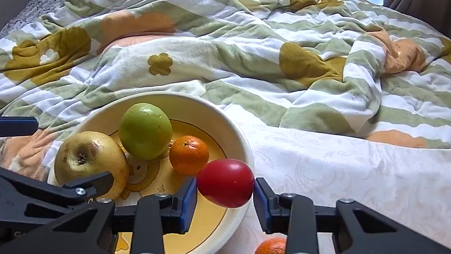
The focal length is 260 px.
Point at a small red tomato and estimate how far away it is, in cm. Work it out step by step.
Pixel: (224, 182)
Edge pixels: (197, 179), (253, 186)
Apparent size = sqrt((253 - 197)**2 + (186 - 179)**2) = 56 px
Physical size ~ 3.0 cm
Distance = focal length * physical size / apparent size = 260 * 3.0 / 56 = 13.9 cm
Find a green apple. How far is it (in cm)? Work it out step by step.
Pixel: (146, 131)
Edge pixels: (125, 111), (164, 150)
Apparent size = sqrt((164 - 125)**2 + (150 - 111)**2) = 55 px
Physical size ~ 5.1 cm
Distance = focal length * physical size / apparent size = 260 * 5.1 / 55 = 24.1 cm
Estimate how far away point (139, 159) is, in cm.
25.0
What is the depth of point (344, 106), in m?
0.458
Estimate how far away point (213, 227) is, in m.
0.206
